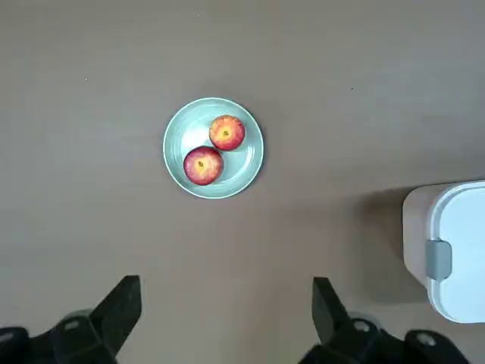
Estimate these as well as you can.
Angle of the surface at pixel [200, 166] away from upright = 89 deg
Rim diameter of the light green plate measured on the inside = 189 millimeters
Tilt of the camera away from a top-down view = 6 deg
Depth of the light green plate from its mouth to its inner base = 20 millimeters
